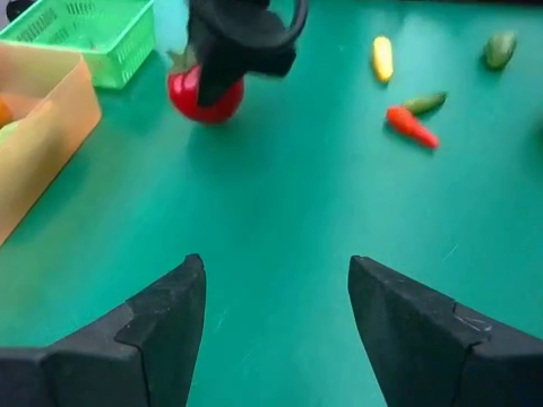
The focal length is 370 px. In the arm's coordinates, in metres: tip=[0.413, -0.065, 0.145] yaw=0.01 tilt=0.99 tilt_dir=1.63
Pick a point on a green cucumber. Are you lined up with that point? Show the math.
Green cucumber: at (419, 105)
Going straight down, the gripper lands at: (277, 379)
Offset right in the picture ~ 0.141 m
Offset up in the picture ~ 0.227 m
Picture right, in the arm's axes = (cos(yaw), sin(yaw)) = (cos(0.01), sin(0.01)) = (1.000, 0.010)
Picture up, in the arm's axes = (-sin(yaw), cos(yaw)) = (-0.010, 1.000)
Move = offset right * picture right + offset up * picture up = 0.141 * (1.000, 0.010) + 0.227 * (-0.010, 1.000) = (0.139, 0.228) m
Target = tip + move = (0.413, -0.065) + (0.139, 0.228) = (0.552, 0.163) m
Length of the move = sqrt(0.139**2 + 0.228**2) = 0.267 m
Lined up (within 0.02 m)? 0.267 >= 0.02, so no
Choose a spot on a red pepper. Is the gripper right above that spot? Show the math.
Red pepper: at (404, 122)
Going straight down, the gripper lands at: (277, 379)
Offset right in the picture ~ 0.123 m
Offset up in the picture ~ 0.206 m
Picture right, in the arm's axes = (cos(yaw), sin(yaw)) = (cos(0.01), sin(0.01)) = (1.000, 0.010)
Picture up, in the arm's axes = (-sin(yaw), cos(yaw)) = (-0.010, 1.000)
Move = offset right * picture right + offset up * picture up = 0.123 * (1.000, 0.010) + 0.206 * (-0.010, 1.000) = (0.121, 0.207) m
Target = tip + move = (0.413, -0.065) + (0.121, 0.207) = (0.534, 0.142) m
Length of the move = sqrt(0.121**2 + 0.207**2) = 0.240 m
Lined up (within 0.02 m)? 0.240 >= 0.02, so no
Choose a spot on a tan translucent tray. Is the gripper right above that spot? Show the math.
Tan translucent tray: at (40, 77)
Going straight down, the gripper lands at: (277, 379)
Offset right in the picture ~ -0.242 m
Offset up in the picture ~ 0.297 m
Picture right, in the arm's axes = (cos(yaw), sin(yaw)) = (cos(0.01), sin(0.01)) = (1.000, 0.010)
Picture up, in the arm's axes = (-sin(yaw), cos(yaw)) = (-0.010, 1.000)
Move = offset right * picture right + offset up * picture up = -0.242 * (1.000, 0.010) + 0.297 * (-0.010, 1.000) = (-0.245, 0.295) m
Target = tip + move = (0.413, -0.065) + (-0.245, 0.295) = (0.168, 0.230) m
Length of the move = sqrt((-0.245)**2 + 0.295**2) = 0.383 m
Lined up (within 0.02 m)? 0.383 >= 0.02, so no
